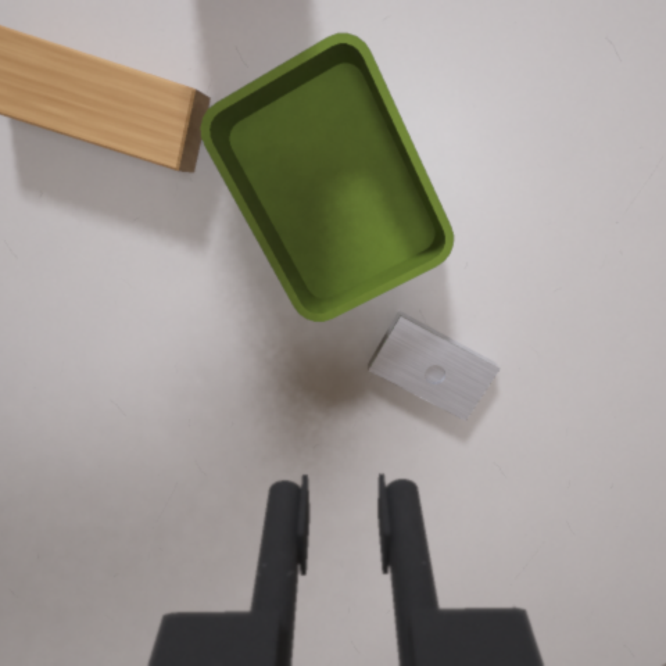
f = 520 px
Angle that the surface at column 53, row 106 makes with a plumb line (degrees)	90°
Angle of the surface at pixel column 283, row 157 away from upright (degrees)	90°
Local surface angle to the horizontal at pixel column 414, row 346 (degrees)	0°
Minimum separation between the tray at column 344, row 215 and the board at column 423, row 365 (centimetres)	2.3 cm
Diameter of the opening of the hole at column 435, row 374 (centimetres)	1.3 cm
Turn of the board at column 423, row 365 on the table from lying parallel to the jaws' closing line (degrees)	29°
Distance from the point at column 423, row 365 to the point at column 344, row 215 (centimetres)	10.6 cm
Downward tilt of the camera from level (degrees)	74°
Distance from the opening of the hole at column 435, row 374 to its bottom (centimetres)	0.3 cm
